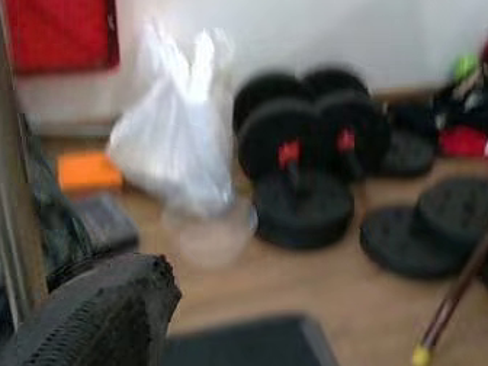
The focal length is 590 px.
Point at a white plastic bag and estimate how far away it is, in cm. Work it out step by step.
Location: (169, 147)
Endpoints: (167, 33), (172, 206)
Span in pixels = sqrt((172 - 167)^2 + (206 - 33)^2) = 173 px
Physical span: about 35.2 cm
Depth = focal length * physical span / span in pixels = 590 * 35.2 / 173 = 120.0 cm
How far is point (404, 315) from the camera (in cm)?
98.2
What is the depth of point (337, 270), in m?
1.061
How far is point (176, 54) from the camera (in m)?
1.165
